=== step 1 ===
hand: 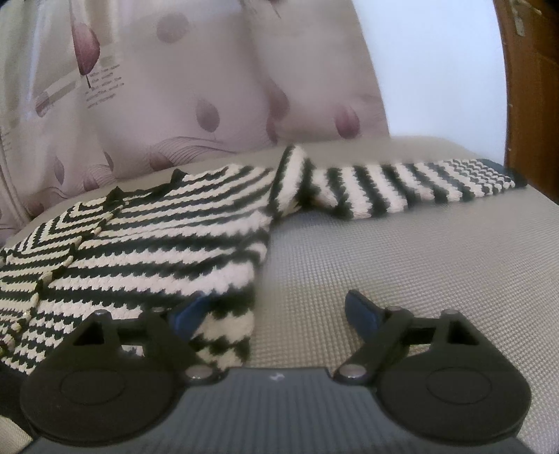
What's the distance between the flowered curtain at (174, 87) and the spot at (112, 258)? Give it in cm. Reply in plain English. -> The real-world distance between the flowered curtain at (174, 87) and the spot at (112, 258) is approximately 41.9cm.
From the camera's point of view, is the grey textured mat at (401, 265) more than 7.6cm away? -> Yes.
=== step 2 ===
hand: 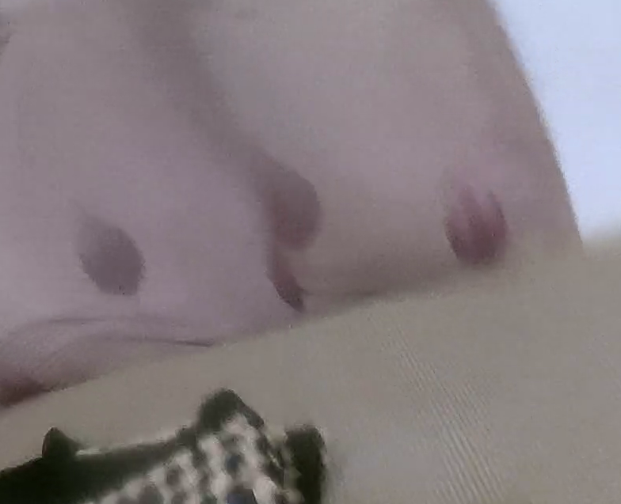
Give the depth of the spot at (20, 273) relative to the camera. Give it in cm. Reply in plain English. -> The picture puts the spot at (20, 273) at a depth of 45.8cm.
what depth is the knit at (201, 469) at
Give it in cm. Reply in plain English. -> From the lens, the knit at (201, 469) is about 23.1cm away.
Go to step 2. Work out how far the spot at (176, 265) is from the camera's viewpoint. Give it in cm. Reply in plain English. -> The spot at (176, 265) appears at a camera distance of 47.6cm.
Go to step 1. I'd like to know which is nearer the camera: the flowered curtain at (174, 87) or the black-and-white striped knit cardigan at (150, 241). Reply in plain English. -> When the flowered curtain at (174, 87) and the black-and-white striped knit cardigan at (150, 241) are compared by distance to the camera, the closer is the black-and-white striped knit cardigan.
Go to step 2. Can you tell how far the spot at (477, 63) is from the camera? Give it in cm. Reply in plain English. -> The distance between the lens and the spot at (477, 63) is 43.4cm.
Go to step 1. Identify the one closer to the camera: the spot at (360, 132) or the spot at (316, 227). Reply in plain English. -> Comparing the spot at (360, 132) and the spot at (316, 227), the smaller distance from the camera belongs to the spot at (316, 227).
